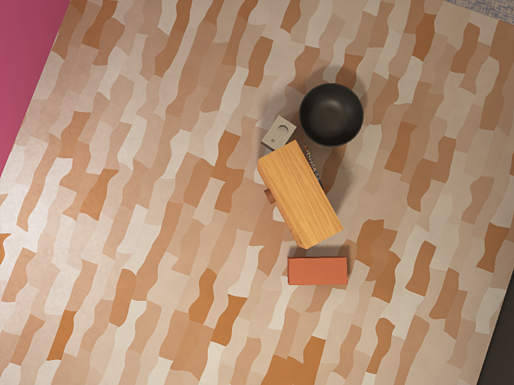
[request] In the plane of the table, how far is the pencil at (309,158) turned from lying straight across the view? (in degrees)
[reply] 71°
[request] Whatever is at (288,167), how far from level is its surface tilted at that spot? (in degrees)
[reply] 0°
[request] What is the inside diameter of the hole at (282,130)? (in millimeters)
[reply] 23 mm
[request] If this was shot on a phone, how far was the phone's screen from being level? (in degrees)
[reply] 4°
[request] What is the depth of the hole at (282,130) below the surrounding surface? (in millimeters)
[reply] 16 mm
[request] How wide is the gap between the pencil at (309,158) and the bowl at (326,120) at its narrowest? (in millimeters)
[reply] 23 mm
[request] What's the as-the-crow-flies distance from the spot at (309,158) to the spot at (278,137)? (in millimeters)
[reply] 84 mm
